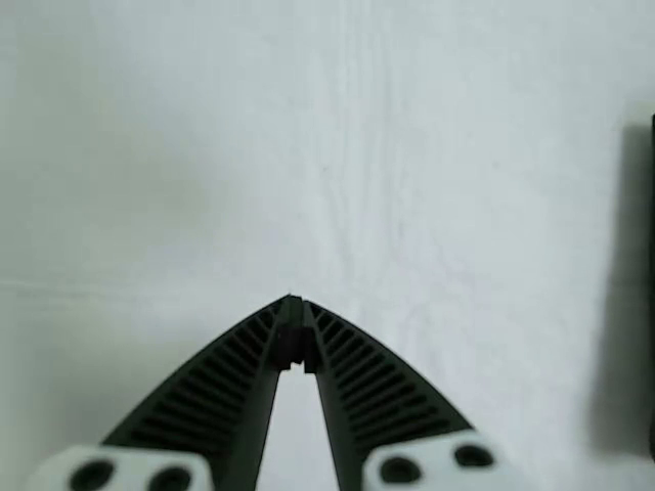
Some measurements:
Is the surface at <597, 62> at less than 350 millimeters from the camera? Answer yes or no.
Yes.
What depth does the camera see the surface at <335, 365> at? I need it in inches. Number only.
4.1
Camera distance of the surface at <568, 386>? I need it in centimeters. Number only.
18.5
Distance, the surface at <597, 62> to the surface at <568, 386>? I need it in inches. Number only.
4.9
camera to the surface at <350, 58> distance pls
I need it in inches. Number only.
6.9
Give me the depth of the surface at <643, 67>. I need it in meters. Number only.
0.165
